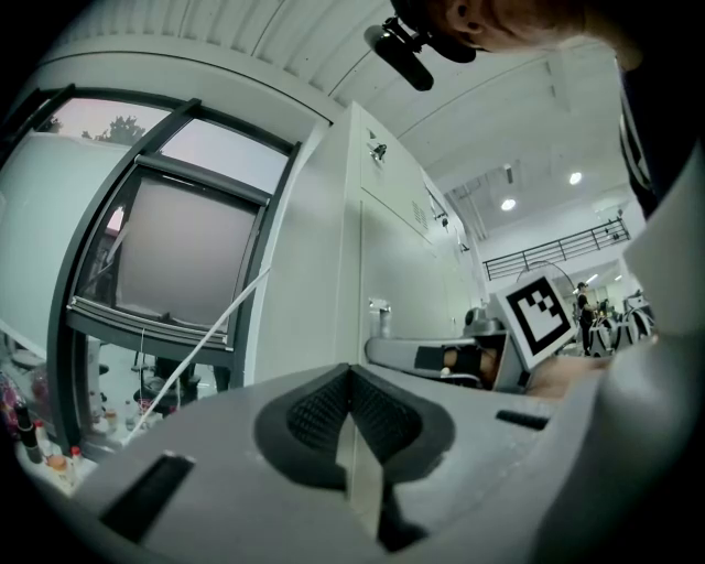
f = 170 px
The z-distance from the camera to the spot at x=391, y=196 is 0.309 metres.
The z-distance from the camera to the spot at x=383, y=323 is 0.199 metres.
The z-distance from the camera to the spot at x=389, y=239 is 0.259 metres.
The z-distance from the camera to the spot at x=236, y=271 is 0.762 metres.
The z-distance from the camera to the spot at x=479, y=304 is 0.709 metres.
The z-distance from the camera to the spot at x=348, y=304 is 0.172 metres.
